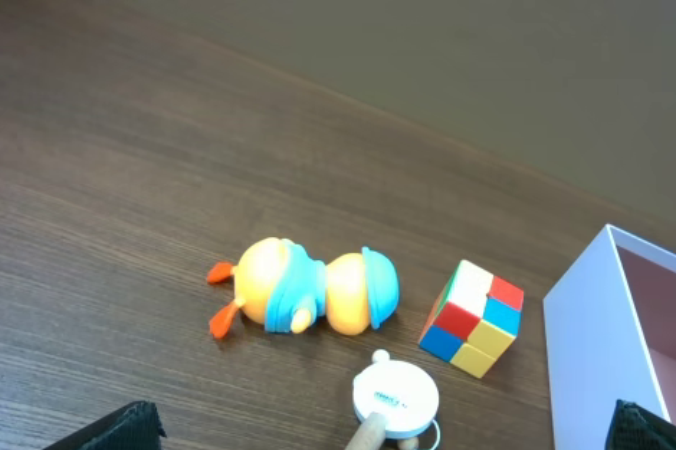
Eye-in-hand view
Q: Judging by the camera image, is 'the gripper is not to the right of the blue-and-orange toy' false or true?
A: false
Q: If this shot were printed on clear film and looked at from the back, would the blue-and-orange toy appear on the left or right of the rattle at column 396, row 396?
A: right
